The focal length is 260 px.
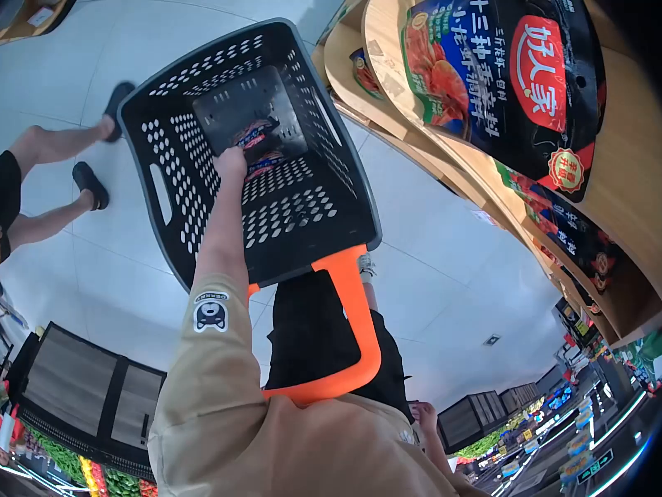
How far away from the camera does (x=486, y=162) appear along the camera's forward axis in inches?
14.25

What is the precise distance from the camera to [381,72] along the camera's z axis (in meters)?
0.269

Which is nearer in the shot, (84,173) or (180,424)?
(180,424)

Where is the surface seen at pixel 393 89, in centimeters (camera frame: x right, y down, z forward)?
(8.9, -21.2, 28.5)

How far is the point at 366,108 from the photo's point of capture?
55.8 centimetres

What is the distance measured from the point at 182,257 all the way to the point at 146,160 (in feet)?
0.708

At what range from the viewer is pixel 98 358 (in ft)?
4.627

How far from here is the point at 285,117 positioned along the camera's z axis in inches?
30.91

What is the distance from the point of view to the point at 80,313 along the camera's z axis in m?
1.207

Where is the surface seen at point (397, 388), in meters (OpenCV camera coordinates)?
(0.174, 0.343, 0.552)

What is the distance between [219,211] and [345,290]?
23.4 cm

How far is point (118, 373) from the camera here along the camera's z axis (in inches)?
50.20

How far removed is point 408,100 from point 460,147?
4.69 inches

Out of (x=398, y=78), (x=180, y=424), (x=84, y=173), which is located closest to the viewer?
(x=180, y=424)

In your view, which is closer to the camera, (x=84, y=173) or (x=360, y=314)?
(x=360, y=314)

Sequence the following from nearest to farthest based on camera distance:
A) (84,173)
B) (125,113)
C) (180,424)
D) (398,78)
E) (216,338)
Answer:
(180,424) → (216,338) → (398,78) → (125,113) → (84,173)

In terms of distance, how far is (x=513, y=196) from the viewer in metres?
0.407

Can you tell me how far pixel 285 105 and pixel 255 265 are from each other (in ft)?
1.925

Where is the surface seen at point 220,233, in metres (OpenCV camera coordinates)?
(-0.151, -0.022, 0.328)

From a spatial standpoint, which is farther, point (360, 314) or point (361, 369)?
point (360, 314)

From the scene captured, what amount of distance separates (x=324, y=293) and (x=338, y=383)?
0.603 feet

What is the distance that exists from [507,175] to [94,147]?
4.614 ft

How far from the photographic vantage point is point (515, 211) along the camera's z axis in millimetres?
437
